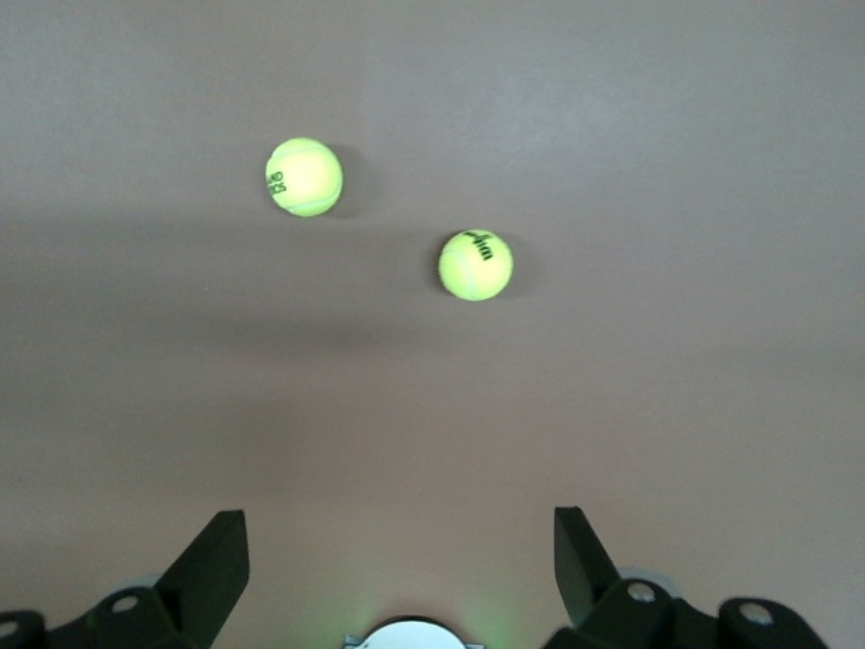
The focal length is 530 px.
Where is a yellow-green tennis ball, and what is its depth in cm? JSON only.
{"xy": [302, 172], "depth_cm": 44.9}
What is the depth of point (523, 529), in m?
0.629
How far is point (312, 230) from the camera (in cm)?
52.5
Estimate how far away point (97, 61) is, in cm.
47.8
